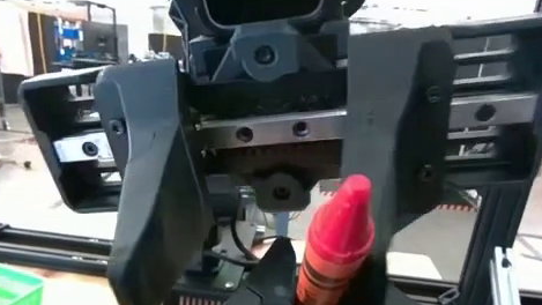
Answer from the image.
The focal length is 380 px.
tool tip to the red crayon (millimetres) ... 48
